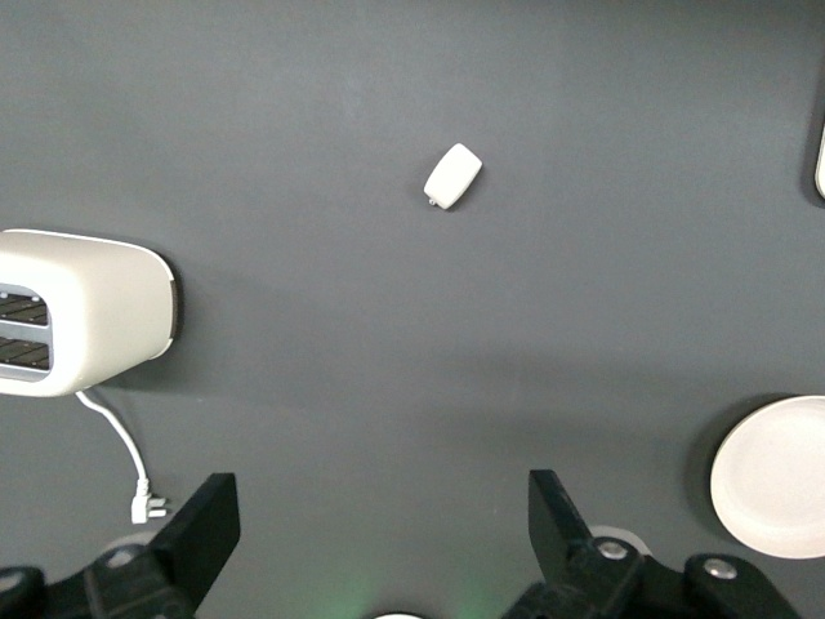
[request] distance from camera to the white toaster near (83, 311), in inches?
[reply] Somewhere near 17.5 in.
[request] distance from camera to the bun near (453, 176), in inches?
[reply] Somewhere near 19.9 in.
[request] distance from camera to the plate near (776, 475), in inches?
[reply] Somewhere near 22.3 in.
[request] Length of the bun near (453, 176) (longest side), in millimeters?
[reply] It's 66 mm long.
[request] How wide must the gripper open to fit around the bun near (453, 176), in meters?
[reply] My estimate is 0.040 m.
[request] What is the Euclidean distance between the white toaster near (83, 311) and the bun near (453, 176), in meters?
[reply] Estimated: 0.368 m.
